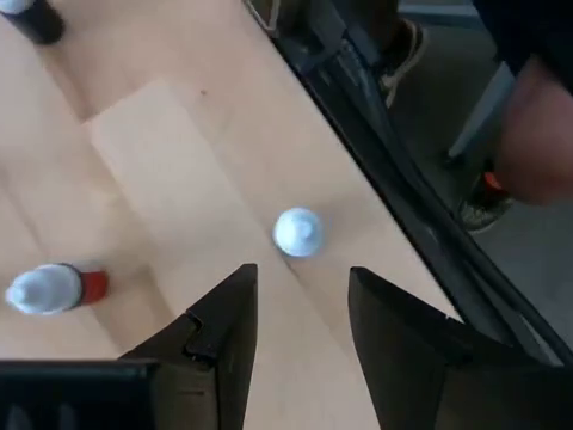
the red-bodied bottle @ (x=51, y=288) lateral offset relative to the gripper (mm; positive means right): -86
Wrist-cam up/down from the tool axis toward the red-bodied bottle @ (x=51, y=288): down
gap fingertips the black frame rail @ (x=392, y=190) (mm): 82
